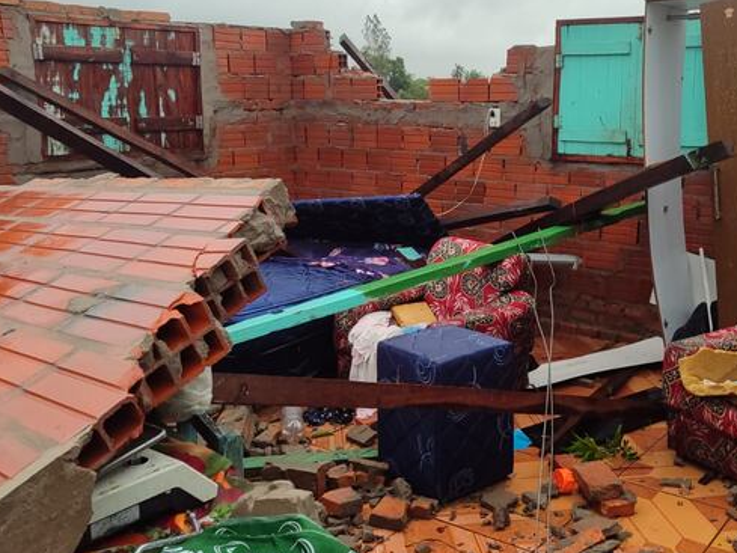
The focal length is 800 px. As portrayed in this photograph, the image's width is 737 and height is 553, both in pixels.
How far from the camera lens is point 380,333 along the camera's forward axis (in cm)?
474

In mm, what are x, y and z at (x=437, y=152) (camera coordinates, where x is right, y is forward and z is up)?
(569, 6481, 1012)

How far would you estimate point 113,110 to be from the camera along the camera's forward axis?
253 inches

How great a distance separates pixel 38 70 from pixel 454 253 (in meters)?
3.33

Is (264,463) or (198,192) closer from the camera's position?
(198,192)

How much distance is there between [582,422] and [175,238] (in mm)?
2725

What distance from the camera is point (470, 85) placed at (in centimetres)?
615

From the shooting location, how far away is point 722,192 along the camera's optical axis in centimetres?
448

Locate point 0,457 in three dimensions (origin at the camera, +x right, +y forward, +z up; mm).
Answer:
(-648, 1512, -318)

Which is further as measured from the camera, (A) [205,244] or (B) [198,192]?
(B) [198,192]

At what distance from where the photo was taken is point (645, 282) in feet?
18.1

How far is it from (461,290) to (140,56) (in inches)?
132

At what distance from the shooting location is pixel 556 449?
4.17 m

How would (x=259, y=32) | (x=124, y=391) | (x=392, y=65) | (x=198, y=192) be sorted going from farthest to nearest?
(x=392, y=65) → (x=259, y=32) → (x=198, y=192) → (x=124, y=391)

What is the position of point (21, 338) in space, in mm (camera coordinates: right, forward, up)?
(-790, 1934, -138)

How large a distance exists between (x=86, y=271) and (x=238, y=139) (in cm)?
531

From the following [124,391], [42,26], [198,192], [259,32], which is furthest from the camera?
[259,32]

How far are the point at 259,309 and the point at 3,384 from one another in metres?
2.87

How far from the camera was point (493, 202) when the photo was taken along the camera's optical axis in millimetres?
6289

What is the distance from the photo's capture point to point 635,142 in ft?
17.6

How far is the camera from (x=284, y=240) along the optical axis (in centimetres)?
239

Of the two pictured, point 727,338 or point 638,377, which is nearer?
point 727,338

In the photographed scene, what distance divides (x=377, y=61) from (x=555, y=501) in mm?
15270
